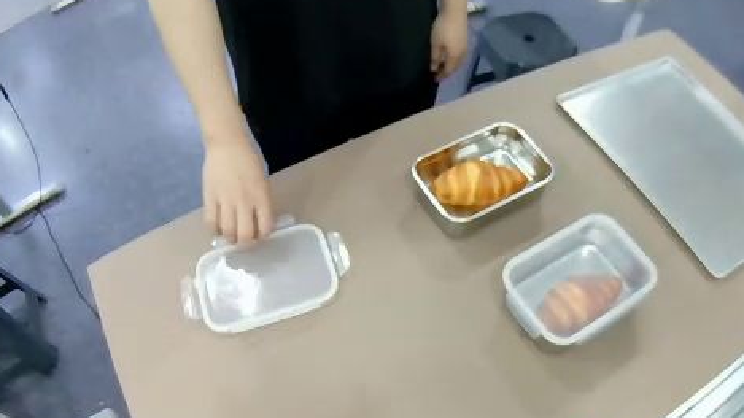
**I'm curious how wide the bread at pixel 471,185 is. Report lengths in millimetres. Digits only.**
66

**Tell me the actual length of the bread at pixel 471,185. Report lengths in millimetres. Digits only.**
132

**What's the camera's distance to the bread at pixel 471,185, in millimetres? Digits only.**
792

